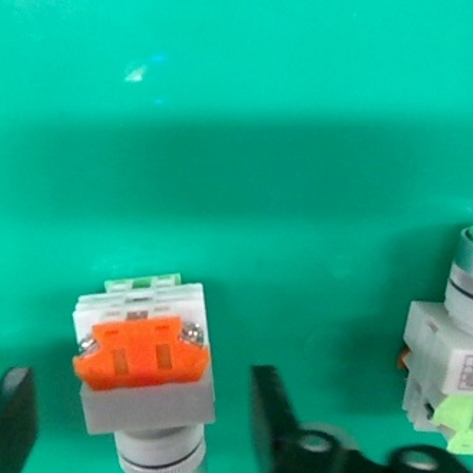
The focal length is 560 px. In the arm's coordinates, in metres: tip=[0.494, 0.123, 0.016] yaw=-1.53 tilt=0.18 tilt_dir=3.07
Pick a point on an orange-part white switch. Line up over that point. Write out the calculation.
Orange-part white switch: at (142, 380)
Going straight down, the gripper lands at: (142, 416)
Offset right in the picture ≈ 0.001 m
Offset up in the picture ≈ 0.018 m
Picture right, in the arm's axes = (cos(yaw), sin(yaw)) = (cos(-1.53), sin(-1.53)) = (0.041, -0.999)
Picture up, in the arm's axes = (-sin(yaw), cos(yaw)) = (0.999, 0.041)
Move = offset right × picture right + offset up × picture up = 0.001 × (0.041, -0.999) + 0.018 × (0.999, 0.041) = (0.018, 0.000) m
Goal = tip + move = (0.494, 0.123) + (0.018, 0.000) = (0.512, 0.123) m
Length of the move = √(0.018² + 0.000²) = 0.018 m
Lined up before the move (within 0.02 m)? 0.018 < 0.02, so yes
